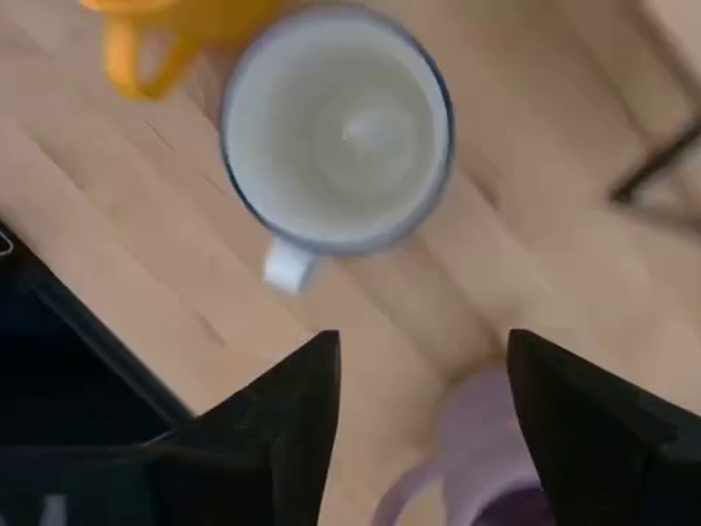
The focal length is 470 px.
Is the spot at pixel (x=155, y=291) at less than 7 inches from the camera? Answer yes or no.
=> no
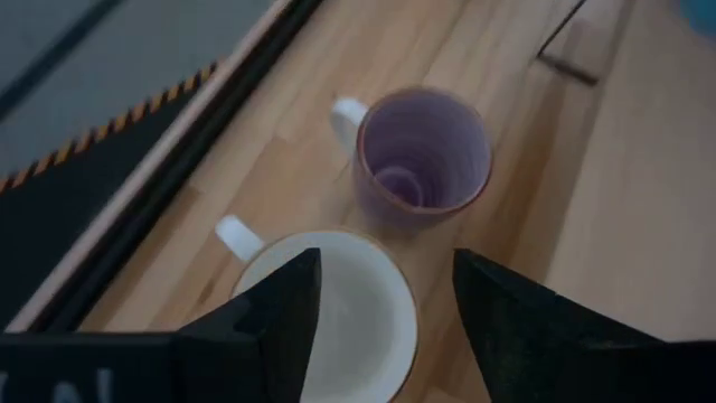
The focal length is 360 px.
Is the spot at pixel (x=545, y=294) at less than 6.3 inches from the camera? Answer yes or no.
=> yes
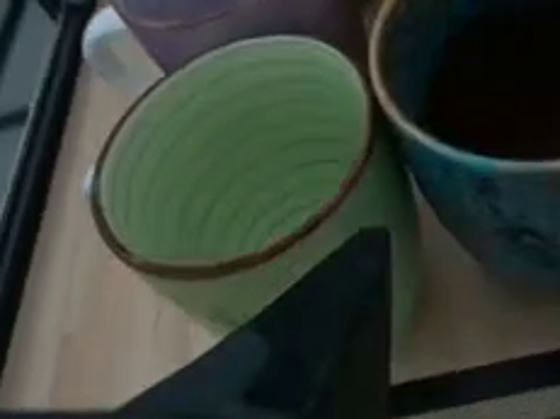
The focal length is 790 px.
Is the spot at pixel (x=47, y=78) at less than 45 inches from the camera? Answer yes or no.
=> yes
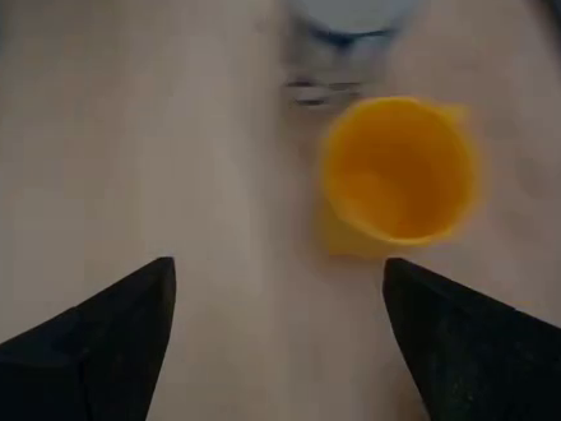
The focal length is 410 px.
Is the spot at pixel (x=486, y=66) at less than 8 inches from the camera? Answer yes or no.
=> no
